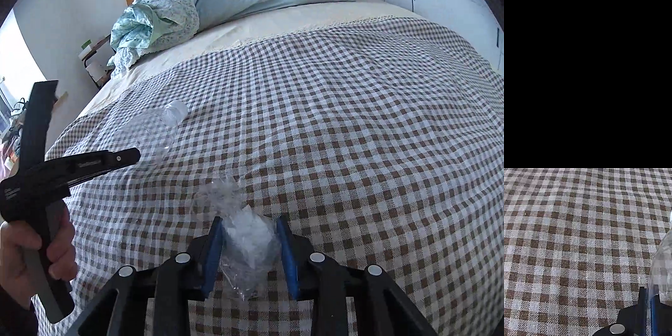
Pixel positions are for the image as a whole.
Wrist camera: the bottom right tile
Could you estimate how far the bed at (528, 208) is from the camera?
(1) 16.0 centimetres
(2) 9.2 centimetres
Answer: (1) 16.0 centimetres
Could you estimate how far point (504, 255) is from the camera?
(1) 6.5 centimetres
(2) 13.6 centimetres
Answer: (2) 13.6 centimetres
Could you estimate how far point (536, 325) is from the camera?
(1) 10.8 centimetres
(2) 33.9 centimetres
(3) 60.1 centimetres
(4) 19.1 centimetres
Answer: (1) 10.8 centimetres
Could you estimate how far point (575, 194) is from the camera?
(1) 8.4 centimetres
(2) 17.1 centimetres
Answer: (2) 17.1 centimetres
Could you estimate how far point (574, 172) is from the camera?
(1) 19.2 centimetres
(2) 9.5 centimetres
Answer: (1) 19.2 centimetres
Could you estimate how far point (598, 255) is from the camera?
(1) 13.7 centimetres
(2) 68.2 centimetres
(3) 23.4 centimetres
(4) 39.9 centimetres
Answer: (1) 13.7 centimetres
